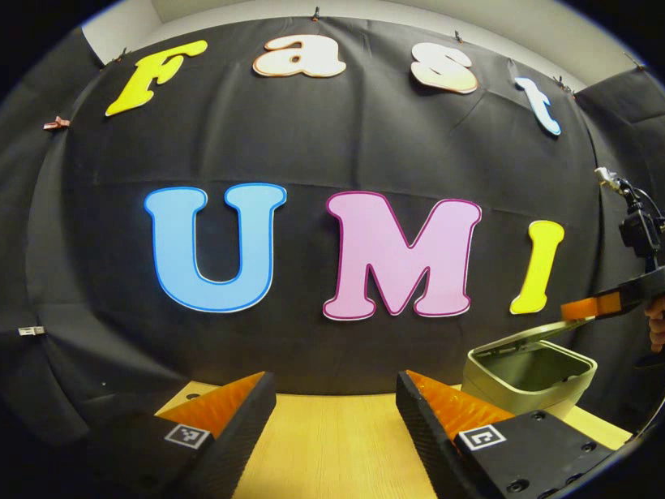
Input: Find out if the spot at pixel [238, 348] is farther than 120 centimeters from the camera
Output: no
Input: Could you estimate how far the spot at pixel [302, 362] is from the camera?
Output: about 56.3 centimeters
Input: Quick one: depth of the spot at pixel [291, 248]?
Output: about 52.1 centimeters
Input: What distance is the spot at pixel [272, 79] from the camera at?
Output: about 50.2 centimeters
